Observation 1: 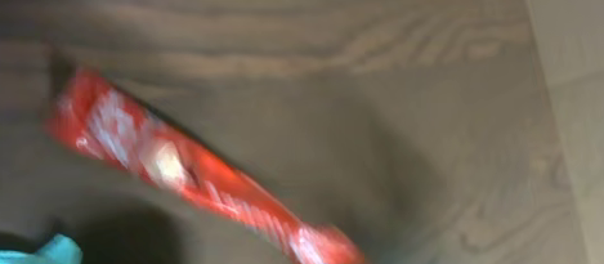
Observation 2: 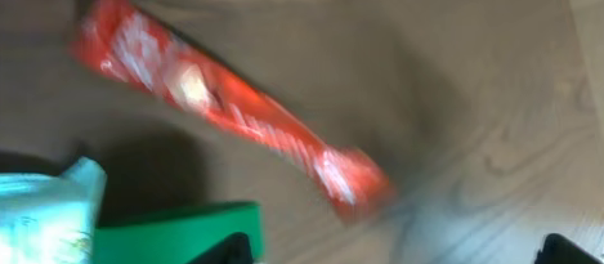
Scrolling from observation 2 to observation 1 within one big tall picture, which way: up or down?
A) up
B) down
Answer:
A
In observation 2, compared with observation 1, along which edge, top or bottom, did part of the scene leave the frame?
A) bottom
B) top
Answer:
B
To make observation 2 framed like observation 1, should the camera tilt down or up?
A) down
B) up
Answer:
B
